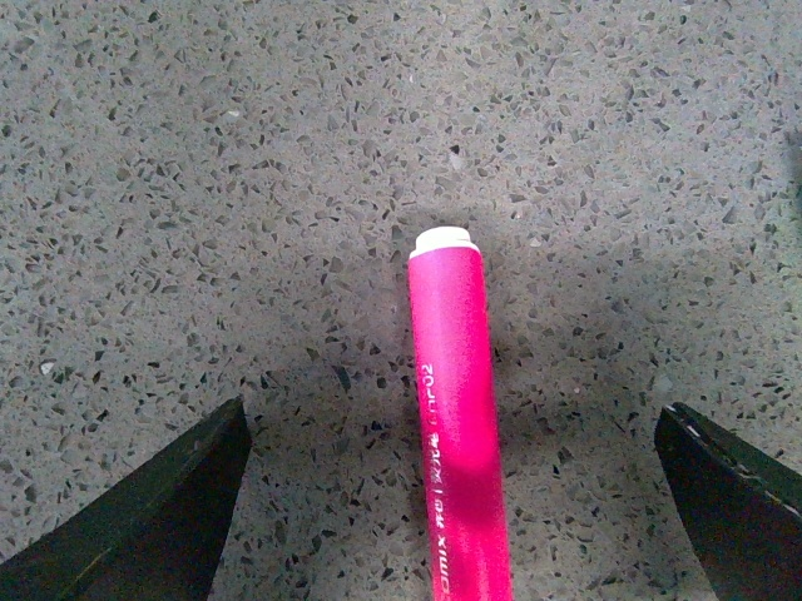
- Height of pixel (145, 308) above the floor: 0 mm
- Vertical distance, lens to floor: 106 mm
